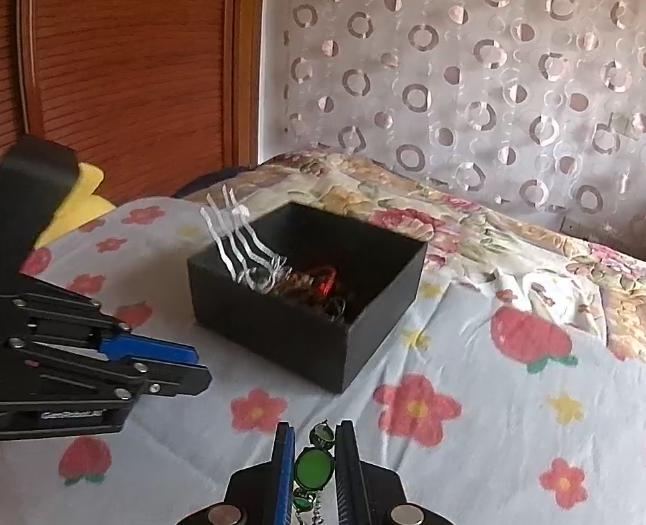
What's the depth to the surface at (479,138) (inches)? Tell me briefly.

That's 73.8 inches.

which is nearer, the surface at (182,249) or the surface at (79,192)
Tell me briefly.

It's the surface at (182,249).

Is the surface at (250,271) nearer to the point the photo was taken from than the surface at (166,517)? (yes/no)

no

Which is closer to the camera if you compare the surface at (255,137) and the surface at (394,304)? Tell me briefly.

Pretty sure it's the surface at (394,304).

